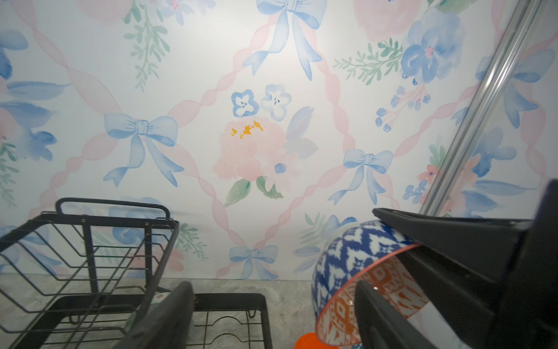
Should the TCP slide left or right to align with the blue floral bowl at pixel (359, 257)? right
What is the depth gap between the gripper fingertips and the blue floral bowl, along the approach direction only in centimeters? 2.6
